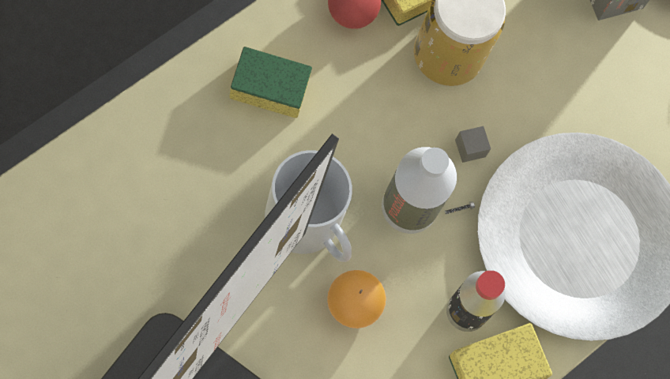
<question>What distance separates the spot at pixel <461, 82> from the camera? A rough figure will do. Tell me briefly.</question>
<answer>About 6 feet.</answer>
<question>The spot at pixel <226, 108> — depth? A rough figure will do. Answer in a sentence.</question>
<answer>That's 6 feet.</answer>
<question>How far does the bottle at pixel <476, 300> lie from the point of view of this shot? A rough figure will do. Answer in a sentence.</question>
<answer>Its depth is about 5 feet.</answer>
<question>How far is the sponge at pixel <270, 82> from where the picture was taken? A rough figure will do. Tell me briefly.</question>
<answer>Maybe 6 feet.</answer>
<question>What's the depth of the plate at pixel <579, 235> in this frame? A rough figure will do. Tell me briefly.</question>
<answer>Close to 6 feet.</answer>
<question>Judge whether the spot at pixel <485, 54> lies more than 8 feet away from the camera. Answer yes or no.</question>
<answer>no</answer>
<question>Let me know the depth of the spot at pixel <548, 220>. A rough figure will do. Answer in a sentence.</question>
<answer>The camera is 6 feet from the spot at pixel <548, 220>.</answer>
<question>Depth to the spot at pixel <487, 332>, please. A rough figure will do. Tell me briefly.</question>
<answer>6 feet.</answer>
